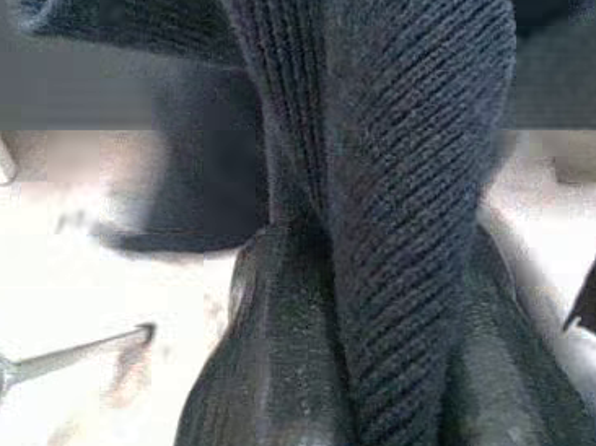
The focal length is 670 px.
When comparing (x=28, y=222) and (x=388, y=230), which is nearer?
(x=388, y=230)

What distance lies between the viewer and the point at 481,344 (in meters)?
0.06

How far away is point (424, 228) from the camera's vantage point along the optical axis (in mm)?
57

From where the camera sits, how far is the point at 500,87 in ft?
0.20

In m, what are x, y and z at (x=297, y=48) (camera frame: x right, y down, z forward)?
(0.000, -0.018, 0.067)

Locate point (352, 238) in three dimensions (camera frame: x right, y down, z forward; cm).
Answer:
(0.5, 0.1, 6.0)

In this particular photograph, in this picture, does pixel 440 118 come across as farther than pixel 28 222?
No

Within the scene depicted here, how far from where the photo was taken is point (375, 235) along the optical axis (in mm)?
58

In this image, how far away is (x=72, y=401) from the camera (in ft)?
2.77

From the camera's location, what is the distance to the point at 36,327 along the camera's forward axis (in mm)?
910

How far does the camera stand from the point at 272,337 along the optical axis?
2.40 inches

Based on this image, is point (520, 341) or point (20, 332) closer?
point (520, 341)

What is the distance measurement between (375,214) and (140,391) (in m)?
0.84

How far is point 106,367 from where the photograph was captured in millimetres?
866

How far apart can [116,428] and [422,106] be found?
0.83 m

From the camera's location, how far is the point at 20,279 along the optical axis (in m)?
0.96

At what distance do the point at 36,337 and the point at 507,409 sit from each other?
93.4cm

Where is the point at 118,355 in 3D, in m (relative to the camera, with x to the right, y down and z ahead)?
(-0.235, 0.173, 0.874)

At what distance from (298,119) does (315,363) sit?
0.03 metres
